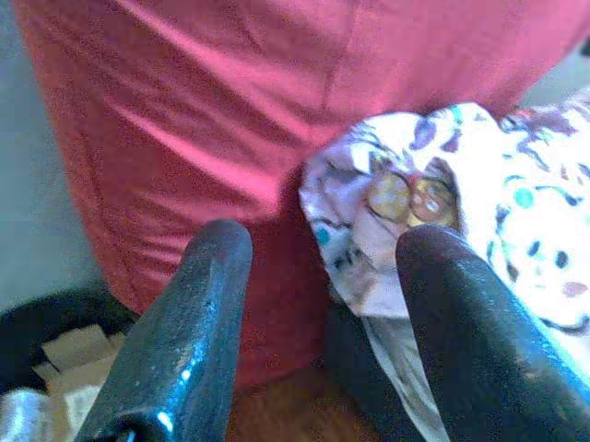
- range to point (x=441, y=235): 0.089 meters
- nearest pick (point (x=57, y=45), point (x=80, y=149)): point (x=57, y=45)
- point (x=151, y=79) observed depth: 0.331 meters
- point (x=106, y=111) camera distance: 0.344 meters
